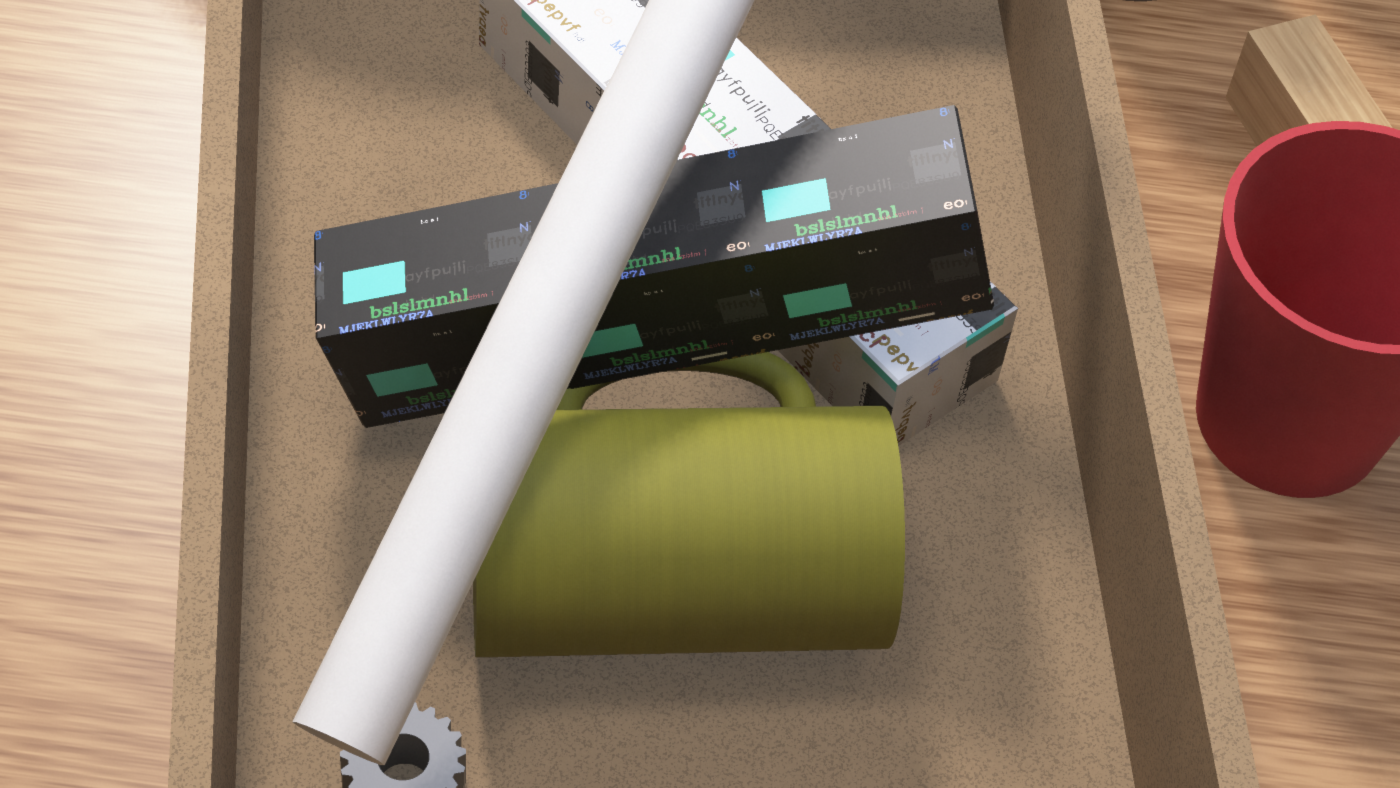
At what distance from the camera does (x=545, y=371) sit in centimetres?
68.7

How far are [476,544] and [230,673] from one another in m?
0.080

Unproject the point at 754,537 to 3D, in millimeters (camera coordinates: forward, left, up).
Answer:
(707, -14, -37)

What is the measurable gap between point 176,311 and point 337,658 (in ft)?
0.594

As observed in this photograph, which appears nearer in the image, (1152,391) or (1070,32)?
(1152,391)

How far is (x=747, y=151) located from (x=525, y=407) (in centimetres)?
10.5

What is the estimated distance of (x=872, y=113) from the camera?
873mm

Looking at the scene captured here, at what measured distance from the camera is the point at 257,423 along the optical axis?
78.7 centimetres

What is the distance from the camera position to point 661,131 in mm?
704

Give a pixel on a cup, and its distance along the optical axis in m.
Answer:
(1331, 273), 0.808 m

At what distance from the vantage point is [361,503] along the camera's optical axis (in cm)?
77.4

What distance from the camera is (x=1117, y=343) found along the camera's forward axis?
29.65 inches

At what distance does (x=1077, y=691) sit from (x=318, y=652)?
0.208 meters

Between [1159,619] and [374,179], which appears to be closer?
[1159,619]

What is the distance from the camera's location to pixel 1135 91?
2.922ft

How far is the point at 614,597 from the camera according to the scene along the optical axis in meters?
0.707

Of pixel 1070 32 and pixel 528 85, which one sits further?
pixel 528 85

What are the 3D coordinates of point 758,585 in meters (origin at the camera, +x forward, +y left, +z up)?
(0.709, -0.015, -0.050)
